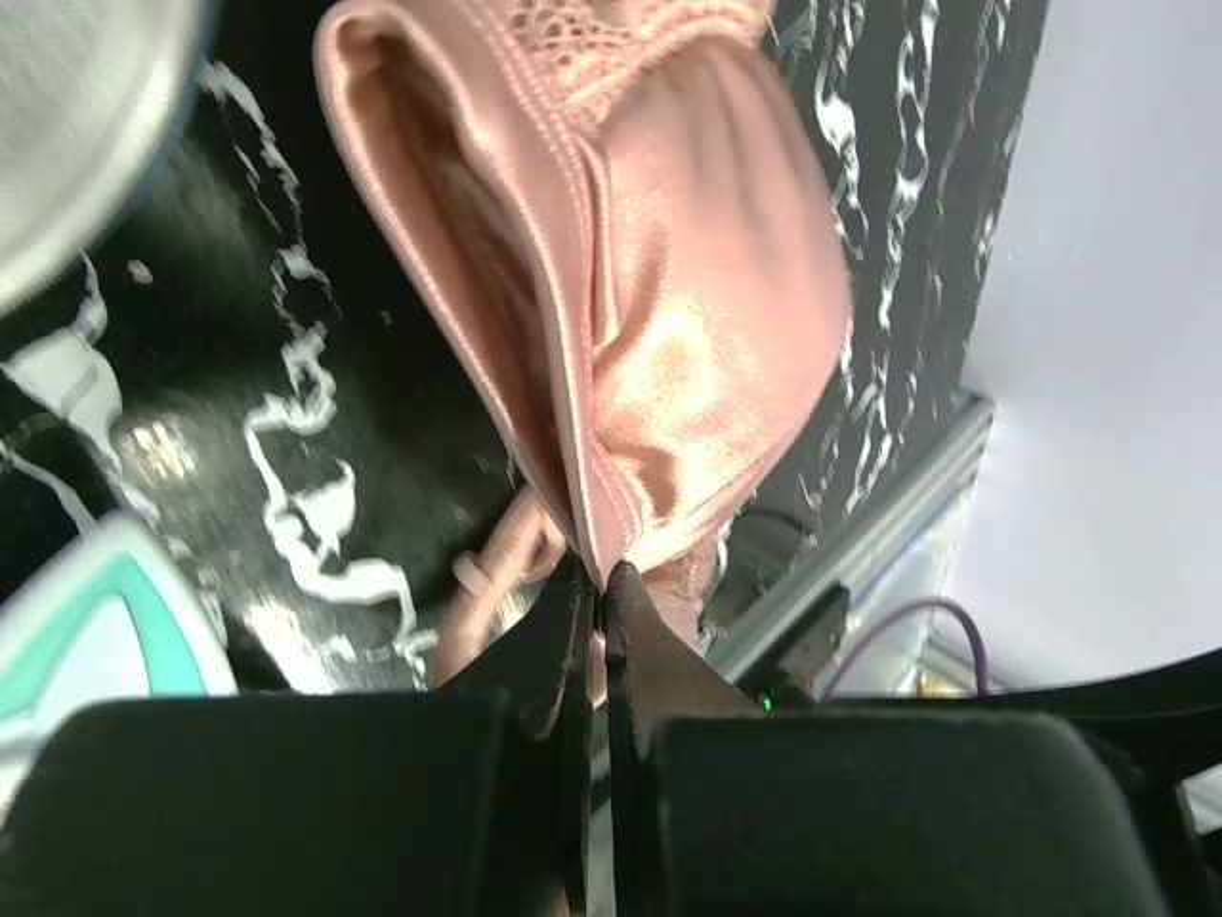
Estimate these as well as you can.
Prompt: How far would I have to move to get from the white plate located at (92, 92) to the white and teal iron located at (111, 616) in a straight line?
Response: ~3.3 inches

